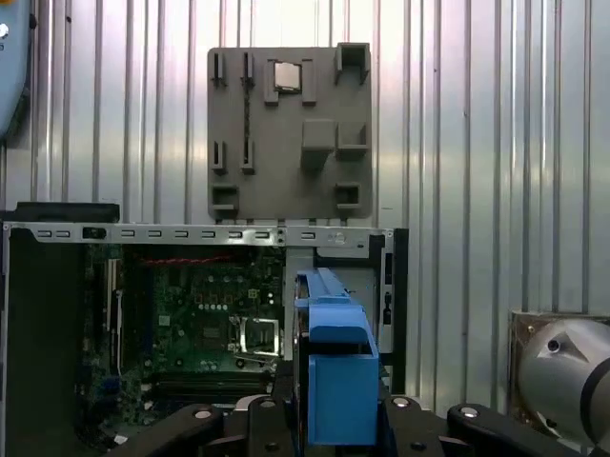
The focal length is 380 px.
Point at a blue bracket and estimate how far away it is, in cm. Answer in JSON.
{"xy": [344, 373], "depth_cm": 11.2}
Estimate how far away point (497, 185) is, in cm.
48.9
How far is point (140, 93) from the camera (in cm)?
48.4
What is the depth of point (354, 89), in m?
0.479
